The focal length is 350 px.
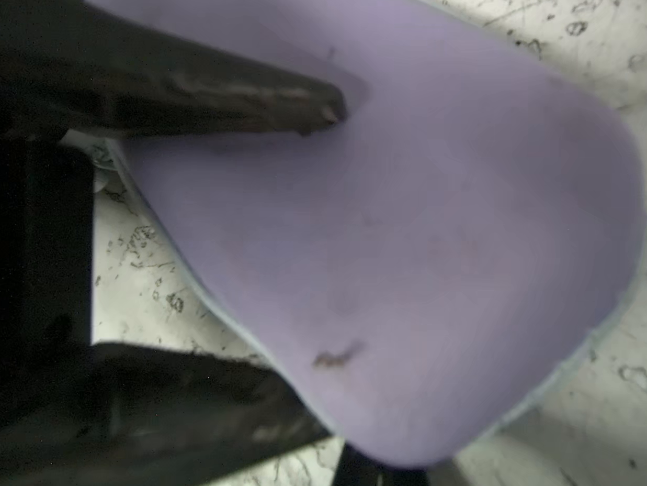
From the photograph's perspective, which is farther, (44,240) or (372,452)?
(44,240)

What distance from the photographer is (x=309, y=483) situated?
11.6cm

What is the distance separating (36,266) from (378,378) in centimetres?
8.4

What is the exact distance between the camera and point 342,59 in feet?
0.319

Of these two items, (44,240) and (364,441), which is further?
(44,240)

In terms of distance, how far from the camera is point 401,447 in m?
0.074

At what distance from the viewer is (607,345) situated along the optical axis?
77 mm

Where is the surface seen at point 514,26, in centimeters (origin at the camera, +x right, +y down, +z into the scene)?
(6.1, -6.4, 9.8)

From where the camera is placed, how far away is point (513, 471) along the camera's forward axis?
8.6 centimetres

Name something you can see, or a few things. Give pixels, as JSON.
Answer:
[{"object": "lavender case", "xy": [478, 210]}]

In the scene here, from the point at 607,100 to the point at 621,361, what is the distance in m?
0.063

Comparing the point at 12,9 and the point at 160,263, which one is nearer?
the point at 12,9

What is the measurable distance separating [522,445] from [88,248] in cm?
12.6

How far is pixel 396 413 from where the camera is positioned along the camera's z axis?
0.071m

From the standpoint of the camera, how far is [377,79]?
0.093m

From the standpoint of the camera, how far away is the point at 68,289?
0.105m

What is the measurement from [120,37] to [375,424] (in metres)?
0.083

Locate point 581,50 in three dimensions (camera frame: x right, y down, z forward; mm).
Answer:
(75, -52, 87)
